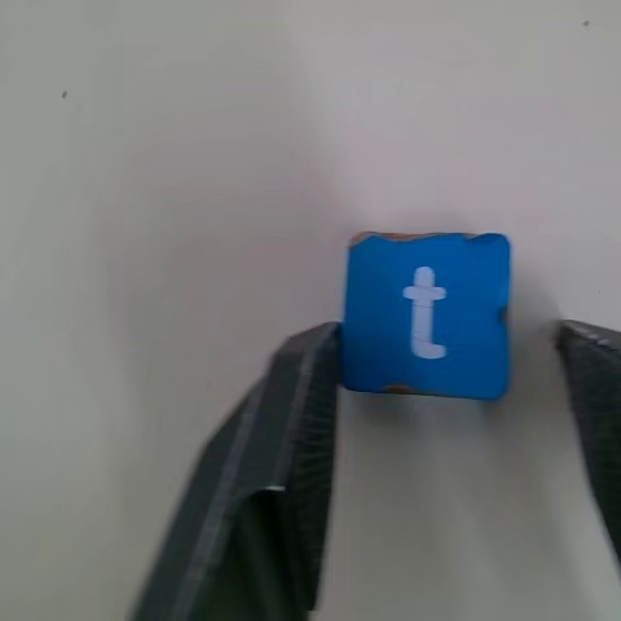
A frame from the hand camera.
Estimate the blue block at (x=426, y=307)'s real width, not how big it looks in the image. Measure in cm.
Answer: 3.0cm.
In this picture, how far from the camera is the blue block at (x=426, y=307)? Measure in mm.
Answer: 96mm.
